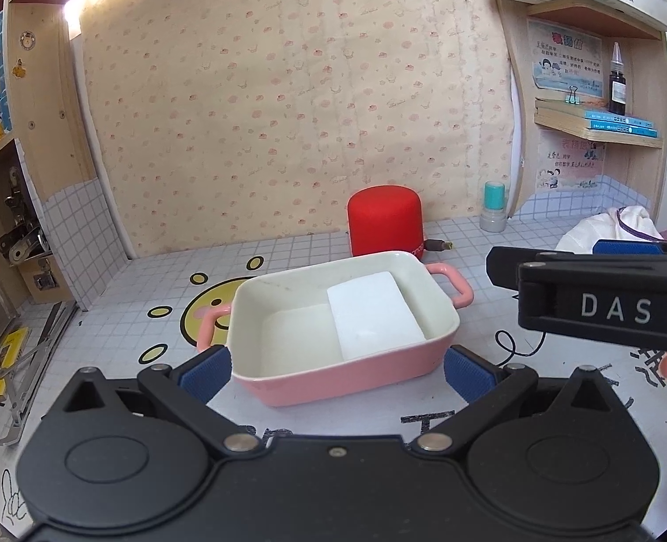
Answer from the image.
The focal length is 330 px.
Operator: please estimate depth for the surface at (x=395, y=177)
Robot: Approximately 40.7 centimeters.
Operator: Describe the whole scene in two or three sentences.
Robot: A black gripper with blue pads reaches toward a pink dish with a cream interior, which holds a flat white item. The dish sits on a white surface with a grid pattern and a yellow cartoon face, with a red cylindrical object and a small teal-capped container behind it. Patterned cream paper covers the back, and wooden shelving stands at the sides.
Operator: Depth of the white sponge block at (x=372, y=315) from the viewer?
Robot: Depth: 24.4 centimeters.
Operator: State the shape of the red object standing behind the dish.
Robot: It is a short, upright cylinder with rounded edges.
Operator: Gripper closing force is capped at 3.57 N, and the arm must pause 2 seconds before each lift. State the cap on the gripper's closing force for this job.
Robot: 3.57 N
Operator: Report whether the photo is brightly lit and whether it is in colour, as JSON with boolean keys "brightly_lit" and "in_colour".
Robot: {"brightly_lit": true, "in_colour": true}
